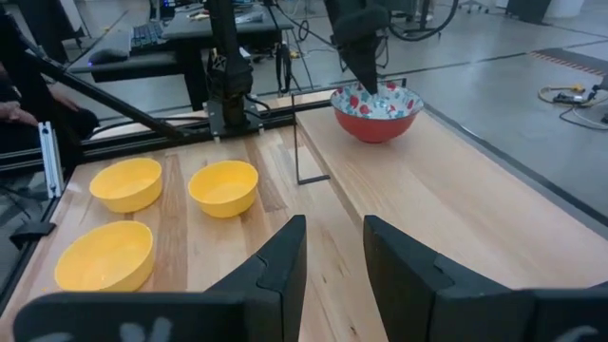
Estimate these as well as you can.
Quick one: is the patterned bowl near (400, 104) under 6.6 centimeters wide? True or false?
false
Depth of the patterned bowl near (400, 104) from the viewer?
roughly 42.5 centimeters
